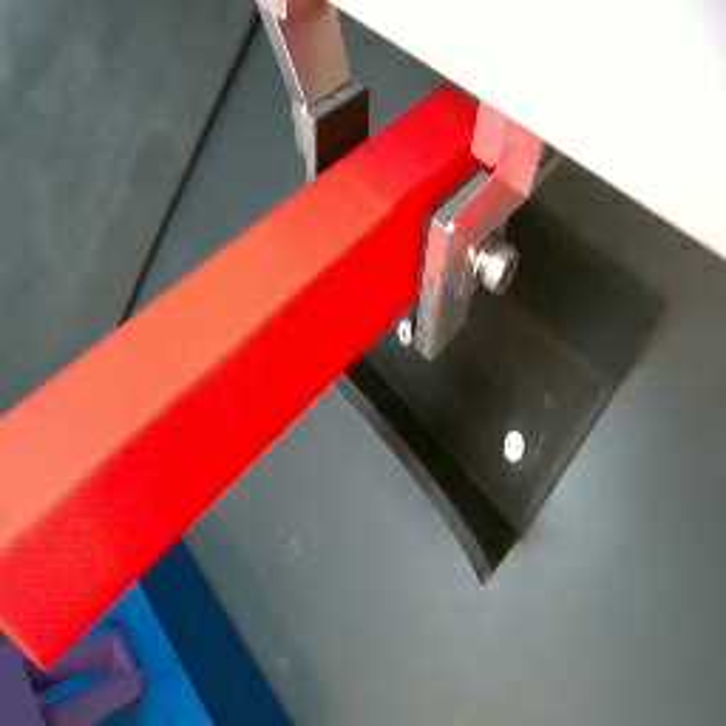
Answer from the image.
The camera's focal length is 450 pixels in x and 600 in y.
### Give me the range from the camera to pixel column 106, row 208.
36.3 cm.

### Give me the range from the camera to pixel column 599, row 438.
21.3 cm.

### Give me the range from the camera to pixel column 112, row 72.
33.5 cm.

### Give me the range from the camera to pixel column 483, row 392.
23.5 cm.

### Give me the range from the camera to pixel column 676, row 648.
19.2 cm.

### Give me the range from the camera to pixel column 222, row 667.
28.1 cm.

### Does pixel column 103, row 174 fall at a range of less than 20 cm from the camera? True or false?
False.

